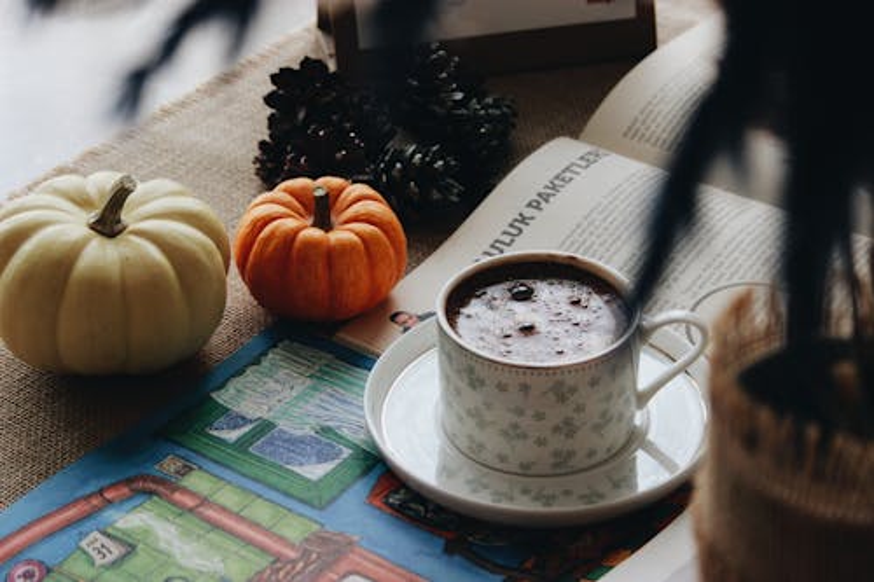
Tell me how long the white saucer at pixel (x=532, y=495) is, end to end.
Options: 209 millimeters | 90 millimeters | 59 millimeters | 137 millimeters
137 millimeters
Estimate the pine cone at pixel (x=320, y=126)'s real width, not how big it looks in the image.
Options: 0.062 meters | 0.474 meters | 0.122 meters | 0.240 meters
0.062 meters
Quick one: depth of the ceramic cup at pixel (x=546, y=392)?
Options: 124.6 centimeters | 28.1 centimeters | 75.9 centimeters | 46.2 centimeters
75.9 centimeters
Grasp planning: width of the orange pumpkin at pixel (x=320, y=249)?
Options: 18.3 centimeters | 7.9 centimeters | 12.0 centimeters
7.9 centimeters
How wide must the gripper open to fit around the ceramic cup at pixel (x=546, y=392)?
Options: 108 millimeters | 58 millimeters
108 millimeters
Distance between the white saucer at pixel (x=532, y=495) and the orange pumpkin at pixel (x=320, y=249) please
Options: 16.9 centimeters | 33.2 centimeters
16.9 centimeters
